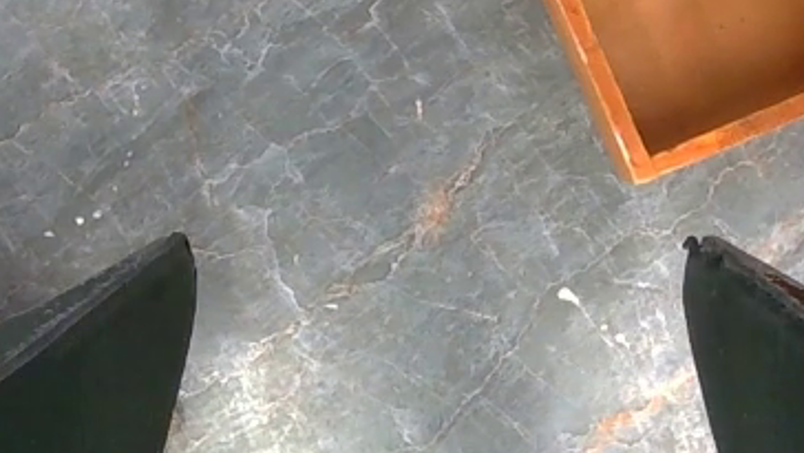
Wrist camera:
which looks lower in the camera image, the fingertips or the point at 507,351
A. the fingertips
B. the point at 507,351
B. the point at 507,351
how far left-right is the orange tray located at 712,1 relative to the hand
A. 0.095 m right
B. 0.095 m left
A. 0.095 m right
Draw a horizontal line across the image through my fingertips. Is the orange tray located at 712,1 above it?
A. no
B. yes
B. yes
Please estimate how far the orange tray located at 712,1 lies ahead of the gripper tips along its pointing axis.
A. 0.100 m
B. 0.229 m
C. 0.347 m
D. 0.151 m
D. 0.151 m
